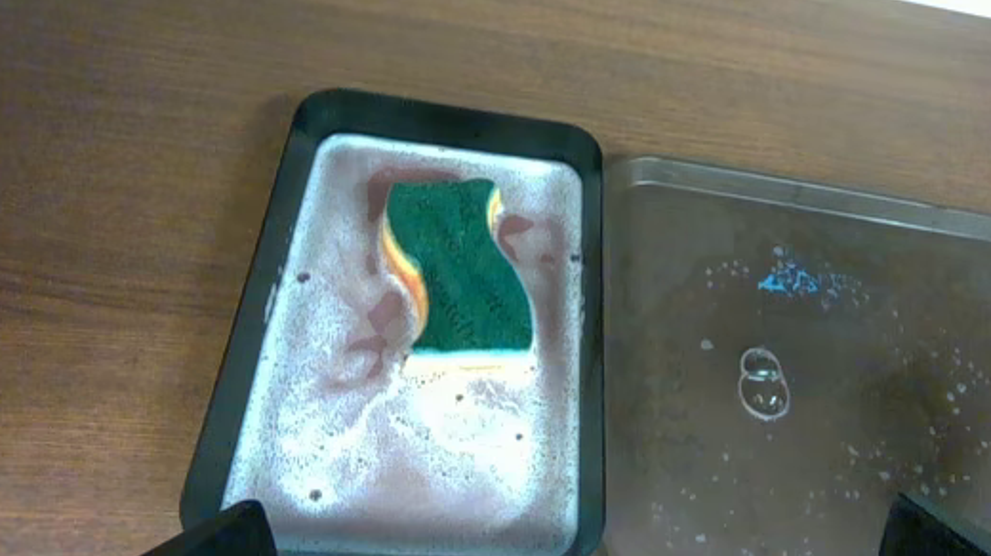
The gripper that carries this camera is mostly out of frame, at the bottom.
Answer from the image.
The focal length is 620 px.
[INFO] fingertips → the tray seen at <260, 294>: 12 in.
